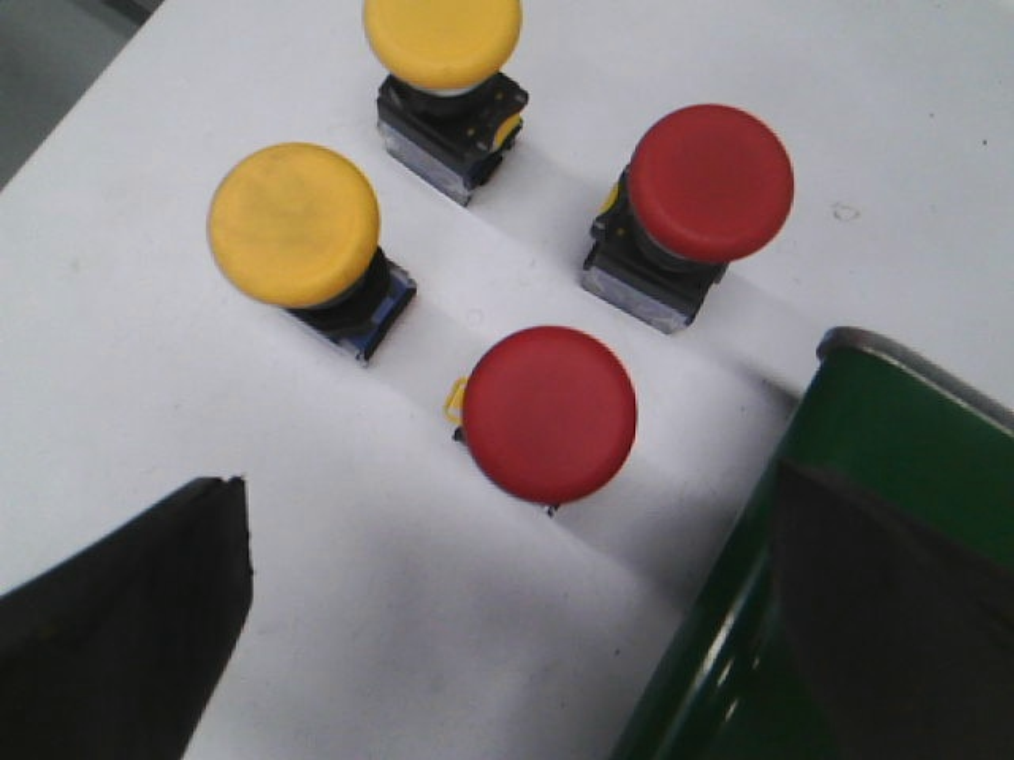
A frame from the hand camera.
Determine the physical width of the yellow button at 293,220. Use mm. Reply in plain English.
Side to side, the width of the yellow button at 293,220 is about 38 mm.
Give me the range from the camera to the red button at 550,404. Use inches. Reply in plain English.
The red button at 550,404 lies at roughly 6.6 in from the camera.
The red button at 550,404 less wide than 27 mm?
no
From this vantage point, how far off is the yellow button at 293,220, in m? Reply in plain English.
The distance from the camera to the yellow button at 293,220 is 0.175 m.
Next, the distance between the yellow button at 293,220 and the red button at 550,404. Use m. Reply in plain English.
A straight line from the yellow button at 293,220 to the red button at 550,404 would be 0.070 m long.
